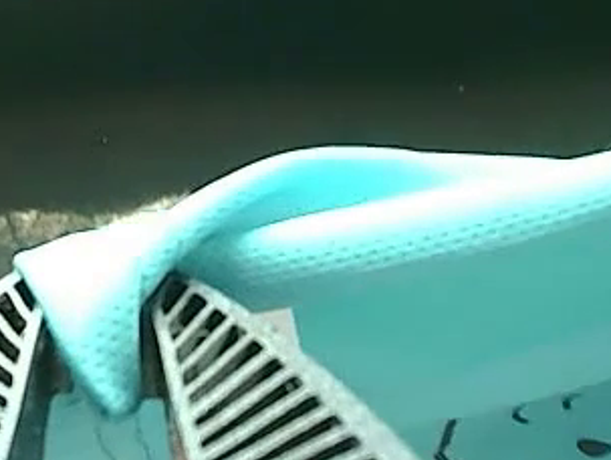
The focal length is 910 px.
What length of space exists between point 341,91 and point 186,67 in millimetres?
100

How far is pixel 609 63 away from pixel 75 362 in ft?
1.830

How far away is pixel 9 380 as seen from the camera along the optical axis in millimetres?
106

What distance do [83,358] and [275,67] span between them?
0.486 m

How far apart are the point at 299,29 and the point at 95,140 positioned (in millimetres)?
164

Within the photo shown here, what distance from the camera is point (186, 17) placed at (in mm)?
608

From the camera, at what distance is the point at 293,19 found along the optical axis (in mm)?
613

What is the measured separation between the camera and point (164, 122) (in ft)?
1.811

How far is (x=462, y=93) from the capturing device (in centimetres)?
58.5

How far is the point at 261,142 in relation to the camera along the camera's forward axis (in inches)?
21.58

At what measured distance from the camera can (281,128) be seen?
55.6 centimetres

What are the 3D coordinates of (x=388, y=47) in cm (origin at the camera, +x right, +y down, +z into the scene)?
(5.4, -12.0, 60.7)

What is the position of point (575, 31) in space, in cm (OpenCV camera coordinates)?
(17.7, -13.2, 62.8)

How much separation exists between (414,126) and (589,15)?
0.545ft

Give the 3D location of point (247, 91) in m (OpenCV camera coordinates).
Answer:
(-0.036, -0.087, 0.572)

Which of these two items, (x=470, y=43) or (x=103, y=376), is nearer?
(x=103, y=376)

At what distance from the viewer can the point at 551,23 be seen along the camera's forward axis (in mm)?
633

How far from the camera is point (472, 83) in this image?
59.2cm

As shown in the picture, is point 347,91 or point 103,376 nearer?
point 103,376

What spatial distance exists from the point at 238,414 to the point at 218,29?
0.530 metres

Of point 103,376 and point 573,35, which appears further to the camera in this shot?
point 573,35
